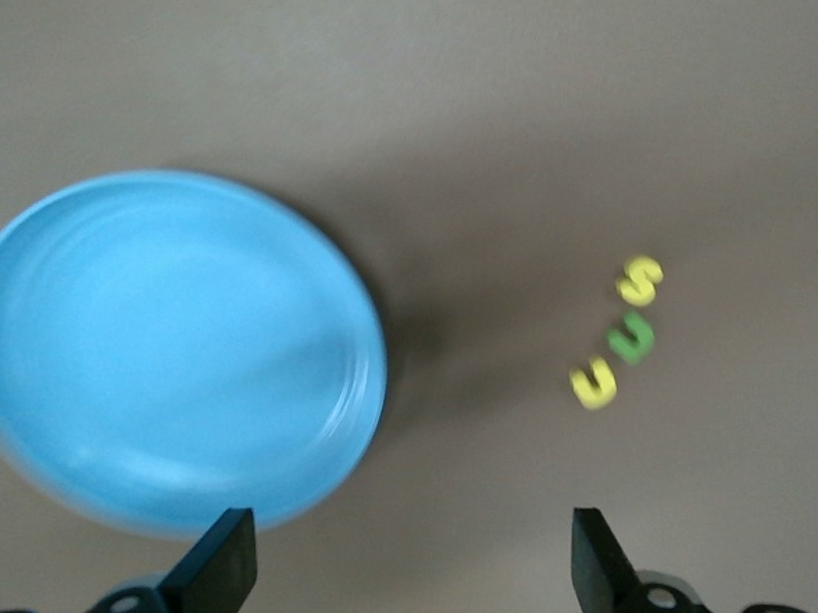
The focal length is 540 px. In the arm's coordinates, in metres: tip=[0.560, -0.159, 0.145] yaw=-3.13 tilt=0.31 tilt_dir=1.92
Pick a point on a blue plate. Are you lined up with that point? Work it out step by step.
Blue plate: pixel (192, 348)
Where the gripper would land: (401, 331)
Error right in the image ≈ -0.110 m
Error up in the image ≈ 0.001 m
Image right, in the arm's axes = (cos(yaw), sin(yaw)) = (cos(-3.13), sin(-3.13)) = (-1.000, -0.012)
Image up, in the arm's axes = (-sin(yaw), cos(yaw)) = (0.012, -1.000)
Move = error right × image right + error up × image up = -0.110 × (-1.000, -0.012) + 0.001 × (0.012, -1.000) = (0.110, 0.000) m
Goal = tip + move = (0.560, -0.159) + (0.110, 0.000) = (0.670, -0.159) m
Distance to move = √(0.110² + 0.000²) = 0.110 m
Lined up (within 0.02 m)? 0.110 ≥ 0.02, so no
